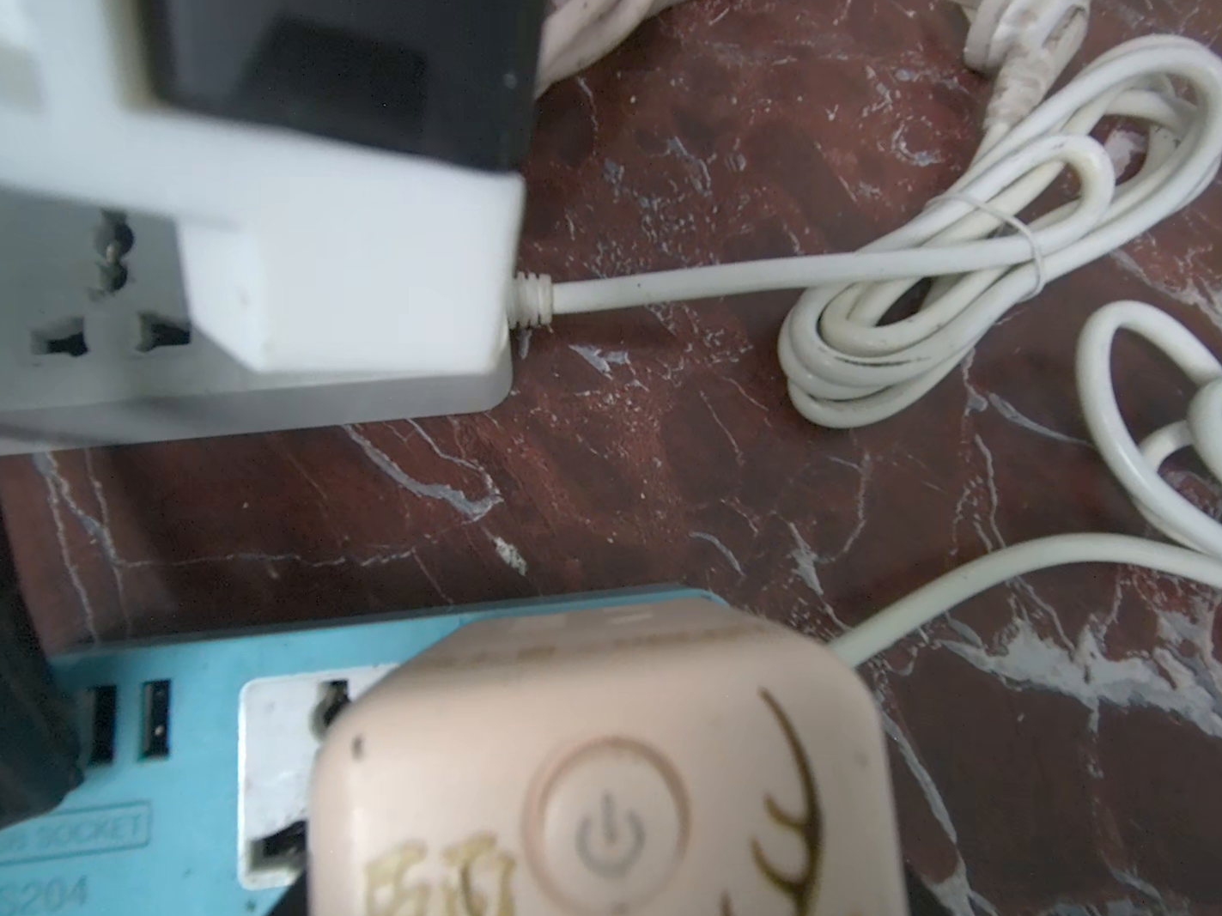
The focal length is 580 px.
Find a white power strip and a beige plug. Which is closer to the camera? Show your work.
White power strip: pixel (94, 367), depth ~ 11.8 cm
Beige plug: pixel (604, 799), depth ~ 5.2 cm
Depths: 5.2 < 11.8
Closer: beige plug
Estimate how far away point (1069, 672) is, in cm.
16.9
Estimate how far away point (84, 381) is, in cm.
11.7
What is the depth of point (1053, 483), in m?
0.179
